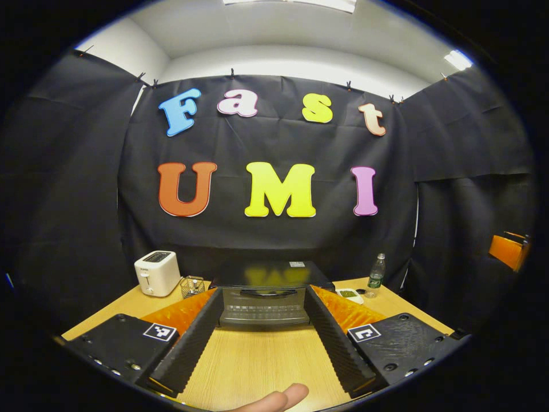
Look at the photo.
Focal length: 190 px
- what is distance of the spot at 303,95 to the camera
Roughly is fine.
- About 88 centimeters.
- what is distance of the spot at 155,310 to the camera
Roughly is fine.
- About 41 centimeters.
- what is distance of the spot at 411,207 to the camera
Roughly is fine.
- About 82 centimeters.
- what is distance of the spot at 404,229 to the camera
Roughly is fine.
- About 81 centimeters.
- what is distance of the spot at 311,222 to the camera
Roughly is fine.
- About 80 centimeters.
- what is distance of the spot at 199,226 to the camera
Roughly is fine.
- About 76 centimeters.
